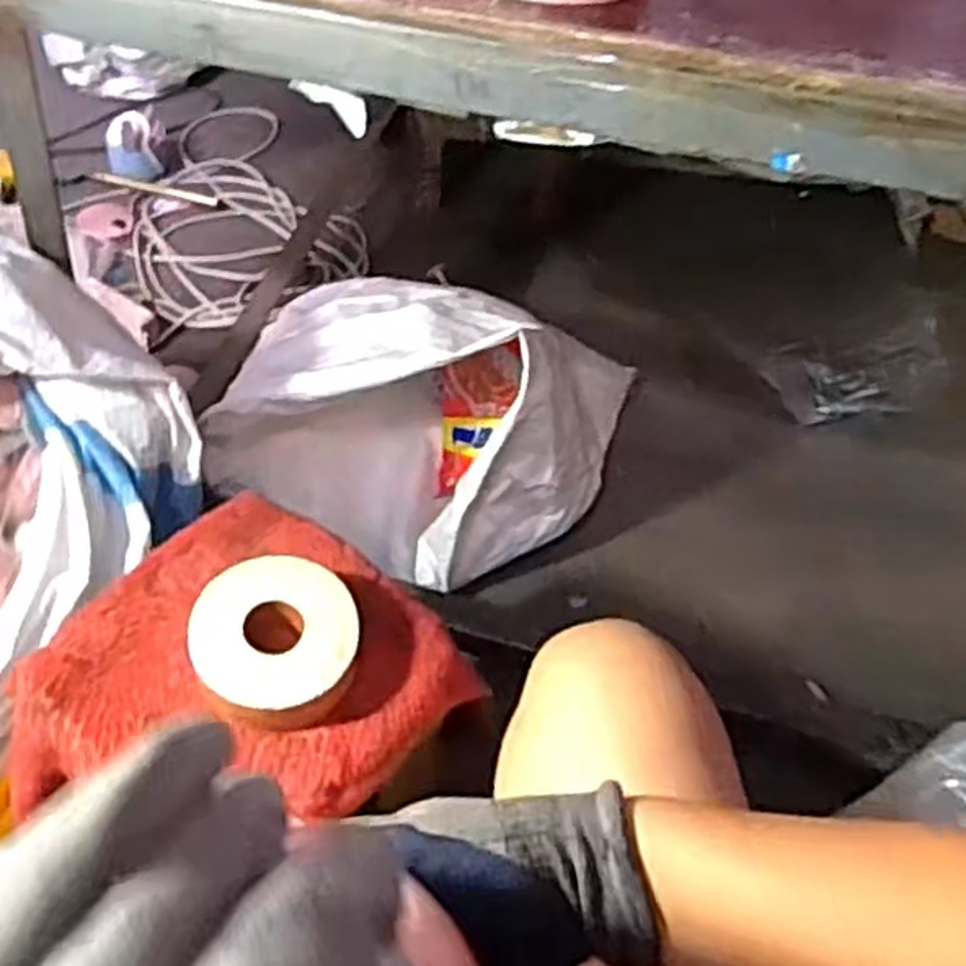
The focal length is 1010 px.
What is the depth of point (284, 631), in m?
0.583
